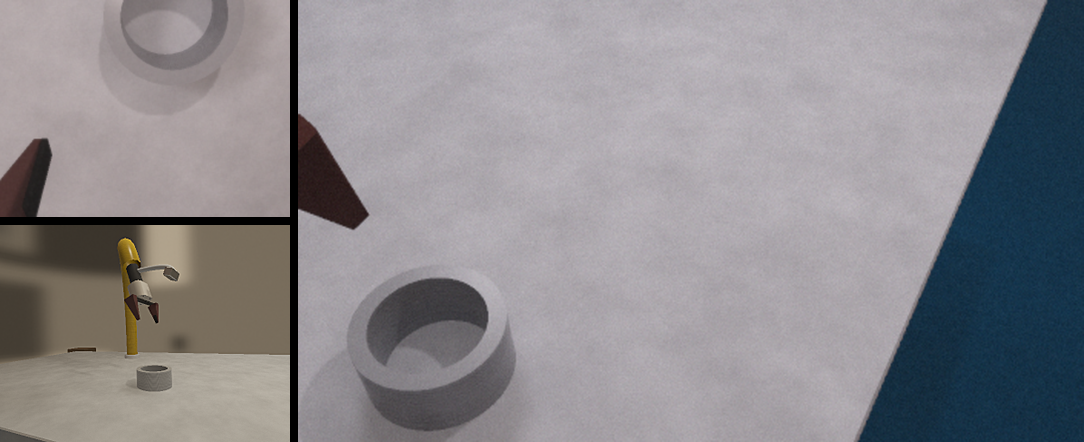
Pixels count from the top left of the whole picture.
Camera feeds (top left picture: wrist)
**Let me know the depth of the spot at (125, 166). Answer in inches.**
about 13.6 inches

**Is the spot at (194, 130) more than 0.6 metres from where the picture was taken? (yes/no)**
no

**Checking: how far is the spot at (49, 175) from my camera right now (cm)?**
about 34.4 centimetres

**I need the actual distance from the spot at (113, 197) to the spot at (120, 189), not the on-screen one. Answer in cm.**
about 1.2 centimetres

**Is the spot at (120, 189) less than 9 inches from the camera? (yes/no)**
no

